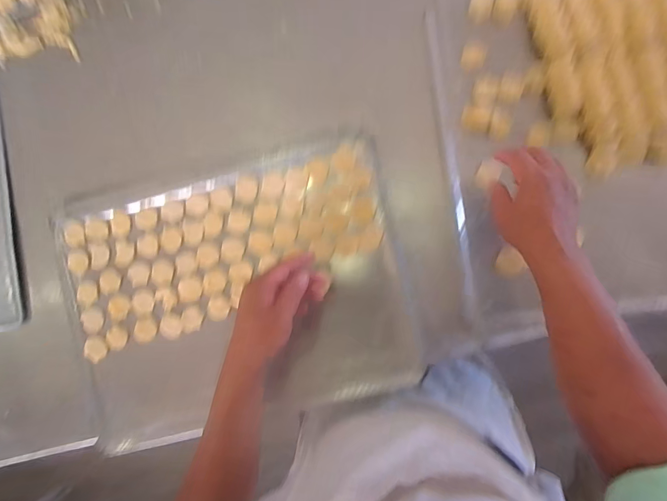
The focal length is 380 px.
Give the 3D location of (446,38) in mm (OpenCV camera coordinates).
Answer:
(154, -290, 534)

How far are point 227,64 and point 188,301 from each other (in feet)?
1.15

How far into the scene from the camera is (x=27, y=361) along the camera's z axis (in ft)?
1.98

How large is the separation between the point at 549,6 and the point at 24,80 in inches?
31.34

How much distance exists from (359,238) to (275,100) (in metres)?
0.23

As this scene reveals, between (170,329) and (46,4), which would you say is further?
(46,4)

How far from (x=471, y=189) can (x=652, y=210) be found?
23.1cm

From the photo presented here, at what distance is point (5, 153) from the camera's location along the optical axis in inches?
23.93

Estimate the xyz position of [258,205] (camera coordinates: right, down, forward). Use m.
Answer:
(-0.103, -0.060, 0.516)

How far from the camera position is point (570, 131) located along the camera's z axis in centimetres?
51.2

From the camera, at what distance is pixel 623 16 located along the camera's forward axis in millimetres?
509

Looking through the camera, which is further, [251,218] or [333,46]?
[333,46]

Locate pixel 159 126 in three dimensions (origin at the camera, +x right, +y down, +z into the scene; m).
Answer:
(-0.249, -0.177, 0.543)

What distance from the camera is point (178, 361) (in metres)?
0.52

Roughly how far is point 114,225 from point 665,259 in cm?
74.5

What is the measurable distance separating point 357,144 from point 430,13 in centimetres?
22.2

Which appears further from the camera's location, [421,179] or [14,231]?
[14,231]

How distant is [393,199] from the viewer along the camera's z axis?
51.7 centimetres

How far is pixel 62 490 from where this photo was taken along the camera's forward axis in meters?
1.47

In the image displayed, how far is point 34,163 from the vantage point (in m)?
0.61

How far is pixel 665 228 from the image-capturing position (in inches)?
19.69
